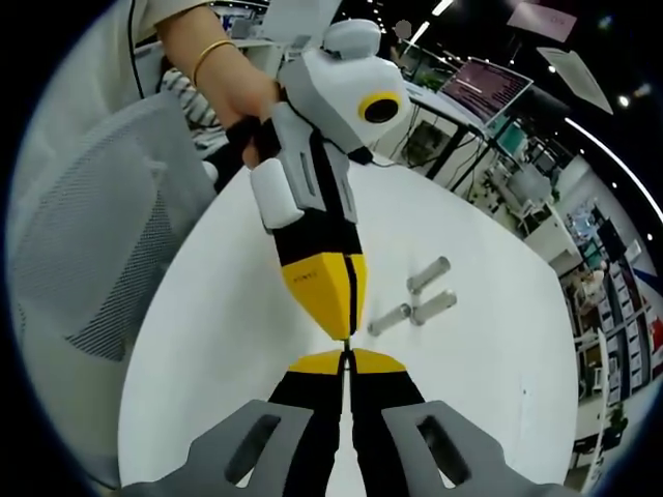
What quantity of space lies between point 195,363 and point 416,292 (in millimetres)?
271

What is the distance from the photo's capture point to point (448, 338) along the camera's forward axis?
25.9 centimetres

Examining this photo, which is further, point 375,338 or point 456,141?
point 456,141

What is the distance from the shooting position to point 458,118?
1.341 feet

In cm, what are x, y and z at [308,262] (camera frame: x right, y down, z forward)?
(-1.5, 0.4, 9.9)

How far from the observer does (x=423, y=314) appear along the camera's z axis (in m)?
0.239

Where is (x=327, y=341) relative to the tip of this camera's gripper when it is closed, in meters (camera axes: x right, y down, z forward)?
(-0.018, 0.026, 0.083)

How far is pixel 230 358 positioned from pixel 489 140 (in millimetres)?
1988

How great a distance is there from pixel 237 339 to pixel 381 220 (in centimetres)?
26.2

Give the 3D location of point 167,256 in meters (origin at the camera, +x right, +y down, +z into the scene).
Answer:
(-0.204, 0.003, 0.198)

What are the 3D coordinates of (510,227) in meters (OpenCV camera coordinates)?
(2.594, -0.404, 2.636)

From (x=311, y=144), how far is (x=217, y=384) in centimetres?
20.9

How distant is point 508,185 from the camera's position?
1.984m

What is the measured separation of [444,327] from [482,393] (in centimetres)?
13.0

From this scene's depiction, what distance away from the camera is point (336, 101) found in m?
0.100

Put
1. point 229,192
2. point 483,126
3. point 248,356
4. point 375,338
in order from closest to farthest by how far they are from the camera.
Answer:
point 248,356
point 375,338
point 229,192
point 483,126

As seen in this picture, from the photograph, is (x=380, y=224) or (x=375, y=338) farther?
(x=380, y=224)

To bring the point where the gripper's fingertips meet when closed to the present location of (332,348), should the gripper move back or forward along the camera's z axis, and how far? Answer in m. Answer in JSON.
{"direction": "forward", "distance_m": 0.080}

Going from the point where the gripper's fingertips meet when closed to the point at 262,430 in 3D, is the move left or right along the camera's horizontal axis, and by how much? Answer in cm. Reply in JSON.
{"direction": "left", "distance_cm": 2.7}

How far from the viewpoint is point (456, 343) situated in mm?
259

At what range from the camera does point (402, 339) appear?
9.32 inches

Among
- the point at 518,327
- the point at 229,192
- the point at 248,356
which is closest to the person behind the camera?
the point at 248,356

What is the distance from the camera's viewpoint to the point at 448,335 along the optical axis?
261 mm

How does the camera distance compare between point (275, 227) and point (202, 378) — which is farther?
point (202, 378)

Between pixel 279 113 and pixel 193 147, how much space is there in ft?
0.650

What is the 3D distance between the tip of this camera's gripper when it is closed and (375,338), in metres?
0.111

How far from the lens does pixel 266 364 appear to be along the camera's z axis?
0.174 m
